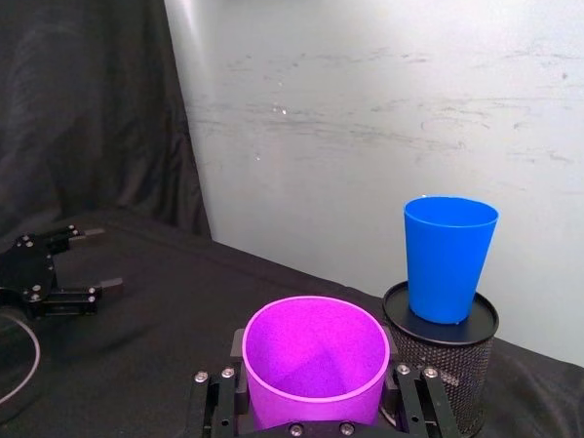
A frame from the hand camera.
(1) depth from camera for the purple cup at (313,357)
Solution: About 16.2 centimeters.
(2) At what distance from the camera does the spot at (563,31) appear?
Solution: About 52.9 centimeters.
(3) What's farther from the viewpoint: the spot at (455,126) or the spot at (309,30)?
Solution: The spot at (309,30).
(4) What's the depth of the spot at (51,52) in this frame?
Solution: About 69.5 centimeters.
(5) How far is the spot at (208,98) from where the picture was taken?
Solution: About 97.4 centimeters.
